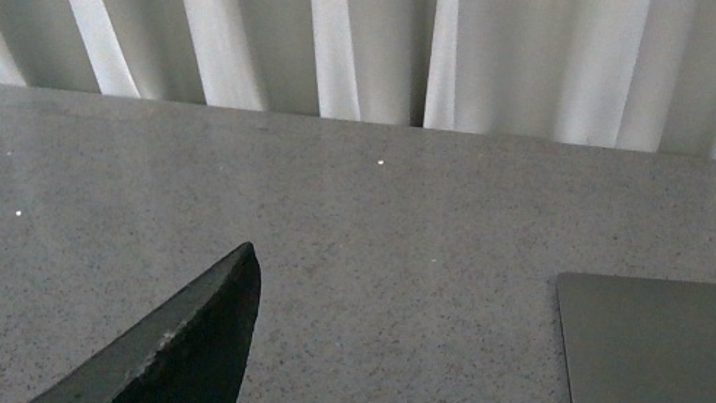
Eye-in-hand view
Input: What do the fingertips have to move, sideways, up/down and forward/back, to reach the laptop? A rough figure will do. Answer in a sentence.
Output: It's 147 millimeters right, 271 millimeters down and 172 millimeters forward.
